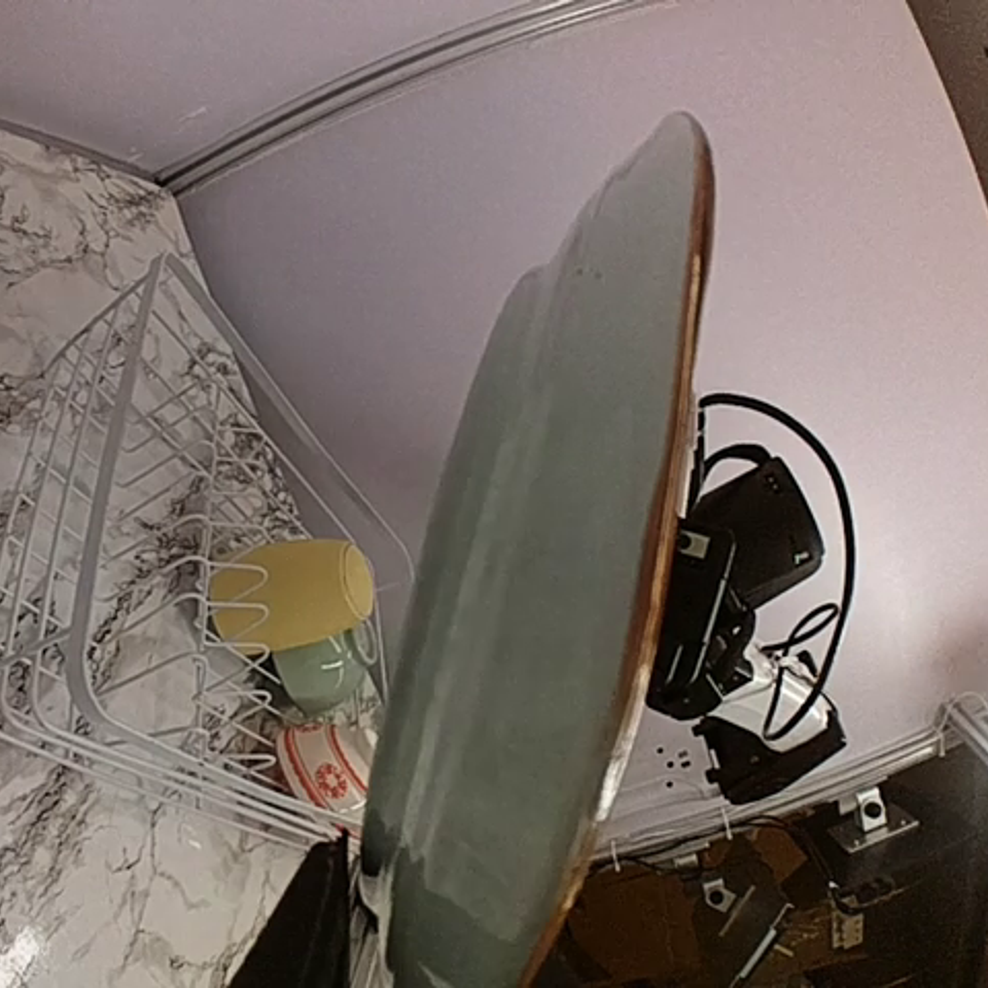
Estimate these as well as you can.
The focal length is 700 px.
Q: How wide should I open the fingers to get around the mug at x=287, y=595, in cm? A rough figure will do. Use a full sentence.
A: A grasp on the mug at x=287, y=595 requires a jaw opening of about 8 centimetres.
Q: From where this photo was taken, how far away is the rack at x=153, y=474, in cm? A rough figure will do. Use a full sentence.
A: The z-distance from the camera to the rack at x=153, y=474 is 52 centimetres.
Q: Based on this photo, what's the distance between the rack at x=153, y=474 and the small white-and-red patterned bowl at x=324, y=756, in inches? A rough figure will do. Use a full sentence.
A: The distance separating the rack at x=153, y=474 and the small white-and-red patterned bowl at x=324, y=756 is roughly 10 inches.
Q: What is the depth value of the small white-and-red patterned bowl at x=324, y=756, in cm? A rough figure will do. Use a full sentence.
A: The range from the camera to the small white-and-red patterned bowl at x=324, y=756 is 49 centimetres.
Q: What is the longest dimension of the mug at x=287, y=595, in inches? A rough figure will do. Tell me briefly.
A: Tip to tip, the mug at x=287, y=595 measures about 5 inches.
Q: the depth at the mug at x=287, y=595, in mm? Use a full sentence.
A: The camera sees the mug at x=287, y=595 at a depth of 478 millimetres.
